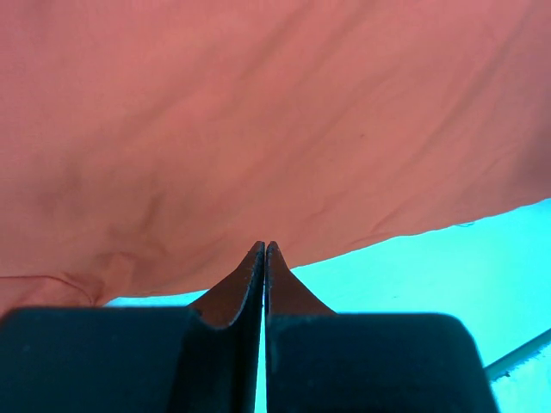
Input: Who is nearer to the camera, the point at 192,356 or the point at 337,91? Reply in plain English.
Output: The point at 192,356 is in front.
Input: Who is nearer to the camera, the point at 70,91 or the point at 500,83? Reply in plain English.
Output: The closer one is the point at 70,91.
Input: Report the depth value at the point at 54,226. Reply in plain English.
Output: The depth is 17 centimetres.
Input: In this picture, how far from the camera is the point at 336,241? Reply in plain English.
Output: It's 23 centimetres away.
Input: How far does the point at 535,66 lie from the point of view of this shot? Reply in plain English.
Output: 24 centimetres from the camera.
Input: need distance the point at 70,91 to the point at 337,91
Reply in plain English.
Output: approx 15 centimetres
